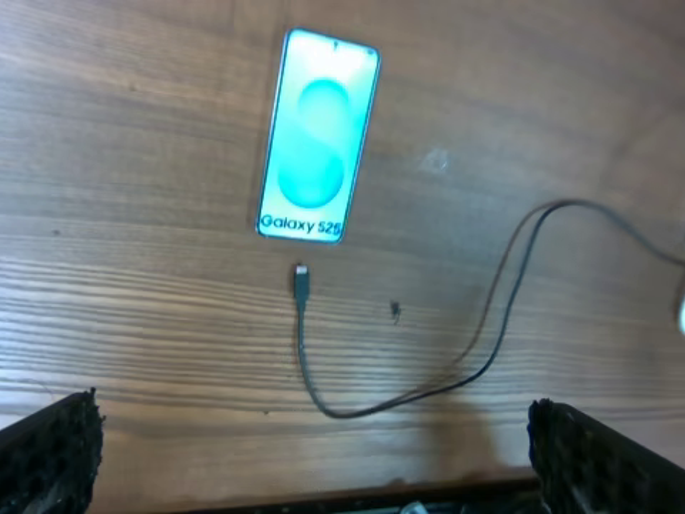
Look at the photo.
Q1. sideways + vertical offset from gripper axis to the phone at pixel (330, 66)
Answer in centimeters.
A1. right 0.3 centimeters, up 5.1 centimeters

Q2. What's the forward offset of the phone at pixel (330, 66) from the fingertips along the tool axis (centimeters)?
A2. about 27.5 centimeters

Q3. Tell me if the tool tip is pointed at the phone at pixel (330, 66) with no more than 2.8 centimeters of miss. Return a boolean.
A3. false

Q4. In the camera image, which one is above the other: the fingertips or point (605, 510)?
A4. the fingertips

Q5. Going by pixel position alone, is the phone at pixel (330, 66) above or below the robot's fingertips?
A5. above

